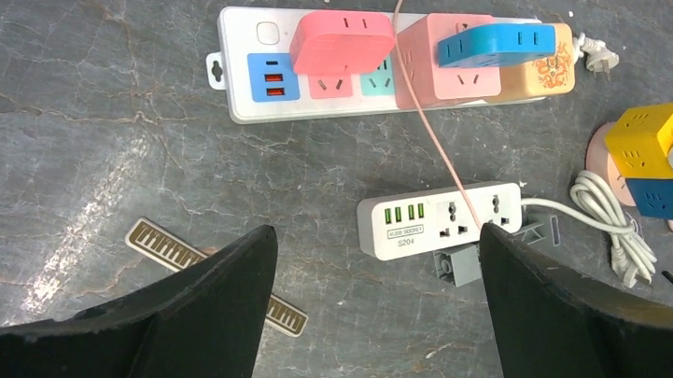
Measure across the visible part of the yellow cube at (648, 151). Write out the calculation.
Actual size: about 7.6 cm
Endpoints: (648, 106), (648, 177)
Size in pixels = 177 - 106 = 71 px
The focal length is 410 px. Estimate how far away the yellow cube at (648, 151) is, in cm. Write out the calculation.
Depth = focal length * actual size / size in pixels = 410 * 7.6 / 71 = 43.9 cm
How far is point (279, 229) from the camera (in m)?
0.324
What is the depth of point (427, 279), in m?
0.385
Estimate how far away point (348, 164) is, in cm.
34.7
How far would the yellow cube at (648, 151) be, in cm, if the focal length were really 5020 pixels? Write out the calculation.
Depth = focal length * actual size / size in pixels = 5020 * 7.6 / 71 = 537.4 cm
